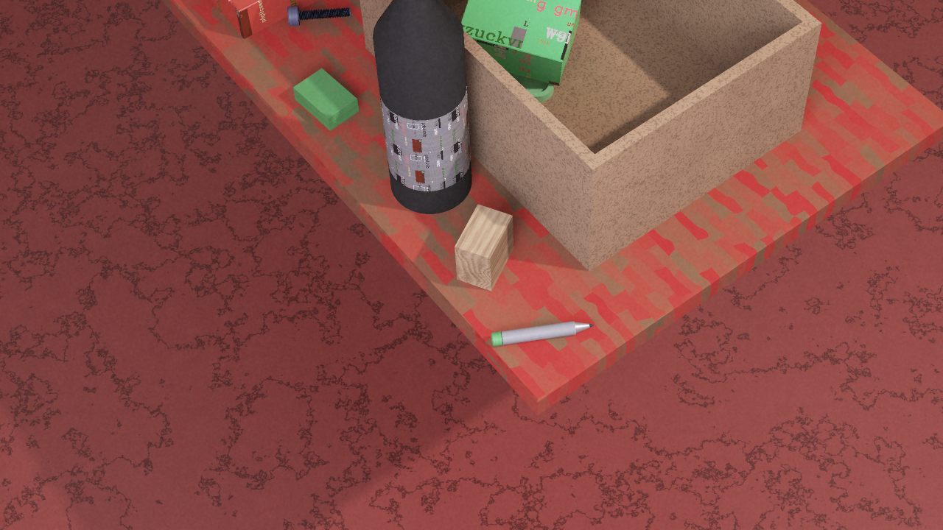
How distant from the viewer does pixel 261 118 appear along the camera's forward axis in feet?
8.884

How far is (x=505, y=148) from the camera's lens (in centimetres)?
175.0

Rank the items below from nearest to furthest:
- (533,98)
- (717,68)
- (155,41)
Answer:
(533,98) < (717,68) < (155,41)

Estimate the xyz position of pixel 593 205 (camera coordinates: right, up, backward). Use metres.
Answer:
(0.120, 0.059, -1.651)

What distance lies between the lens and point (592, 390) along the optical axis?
2.396 metres

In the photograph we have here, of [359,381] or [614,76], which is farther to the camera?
[359,381]

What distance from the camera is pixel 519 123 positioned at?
168.6cm

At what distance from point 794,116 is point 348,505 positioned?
867 millimetres

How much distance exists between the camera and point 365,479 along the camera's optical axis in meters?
2.327

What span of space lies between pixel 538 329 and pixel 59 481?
0.946 metres

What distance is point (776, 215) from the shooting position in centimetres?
177.5

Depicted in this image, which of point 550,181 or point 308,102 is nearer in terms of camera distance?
point 550,181

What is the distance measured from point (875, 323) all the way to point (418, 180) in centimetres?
96.4

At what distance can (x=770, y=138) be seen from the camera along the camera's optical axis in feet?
5.918

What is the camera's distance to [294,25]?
6.390 ft

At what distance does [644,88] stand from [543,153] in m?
0.249

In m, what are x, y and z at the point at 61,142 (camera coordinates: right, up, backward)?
(-0.656, 0.196, -2.694)
